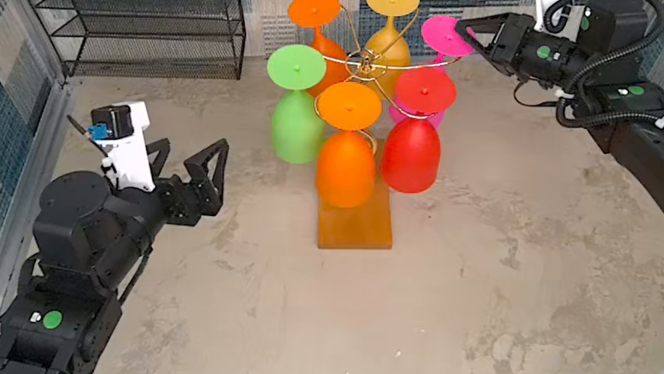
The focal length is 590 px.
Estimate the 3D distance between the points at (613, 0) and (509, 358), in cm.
52.3
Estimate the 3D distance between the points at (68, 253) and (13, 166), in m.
0.70
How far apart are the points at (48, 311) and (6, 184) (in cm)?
66.3
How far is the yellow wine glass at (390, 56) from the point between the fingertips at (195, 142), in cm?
34.6
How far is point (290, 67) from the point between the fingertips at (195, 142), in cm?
15.5
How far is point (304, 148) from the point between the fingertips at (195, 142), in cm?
17.8
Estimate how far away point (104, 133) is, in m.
0.57
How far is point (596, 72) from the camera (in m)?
0.65
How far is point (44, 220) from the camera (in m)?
0.49
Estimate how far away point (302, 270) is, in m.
0.95
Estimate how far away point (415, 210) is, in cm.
101.2
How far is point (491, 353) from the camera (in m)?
0.86
